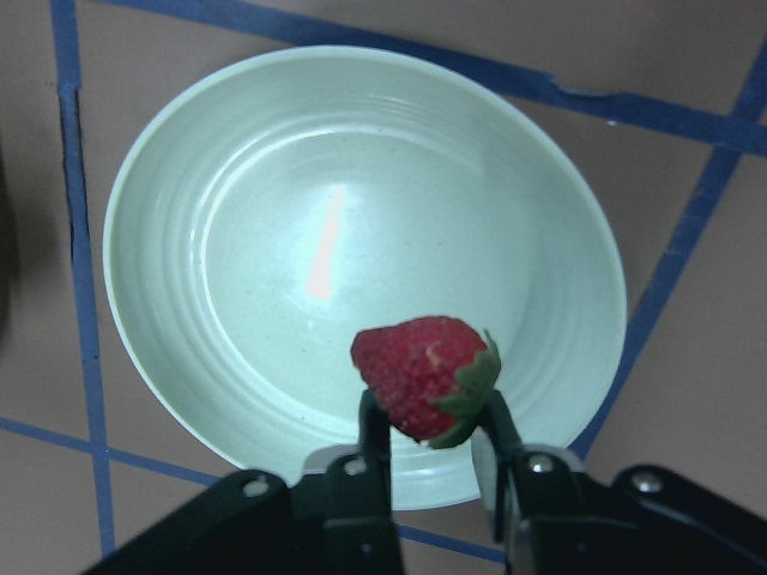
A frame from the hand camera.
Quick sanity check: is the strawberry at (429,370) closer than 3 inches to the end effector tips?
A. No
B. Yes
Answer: B.
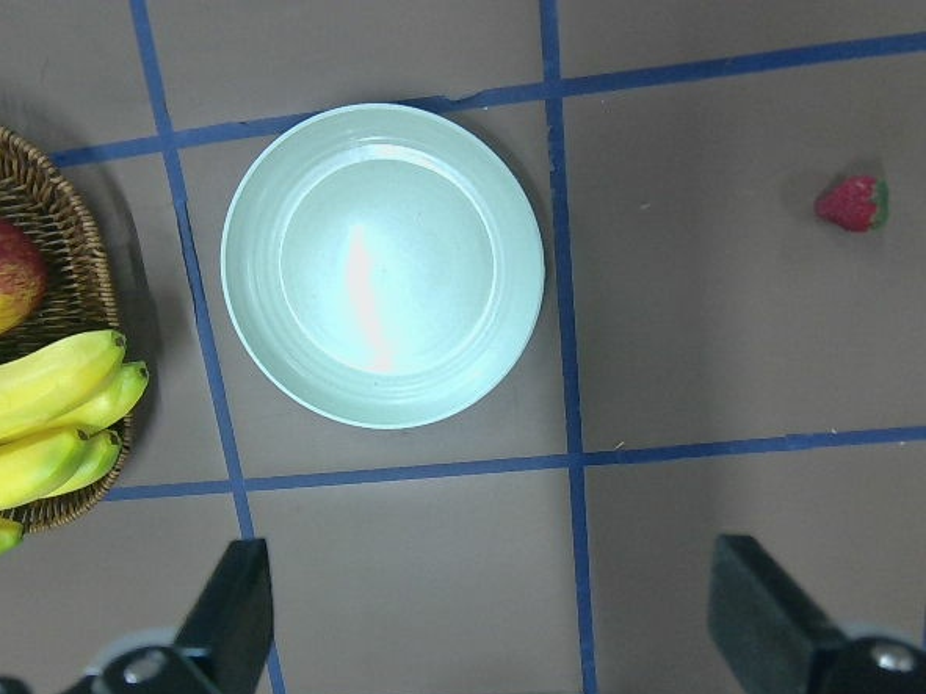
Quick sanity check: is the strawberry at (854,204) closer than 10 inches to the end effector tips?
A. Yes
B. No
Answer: B.
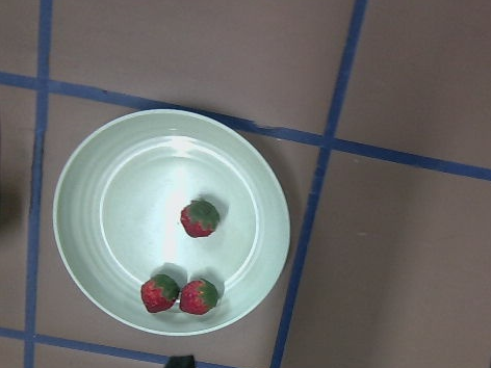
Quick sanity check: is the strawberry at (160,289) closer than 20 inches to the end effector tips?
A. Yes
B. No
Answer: A.
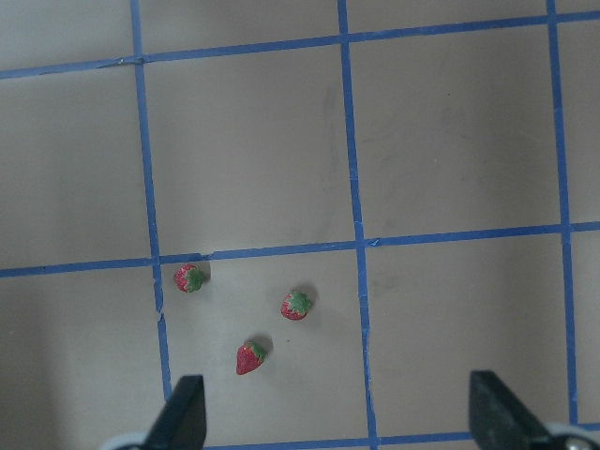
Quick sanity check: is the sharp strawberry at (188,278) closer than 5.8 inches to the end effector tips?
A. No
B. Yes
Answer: A.
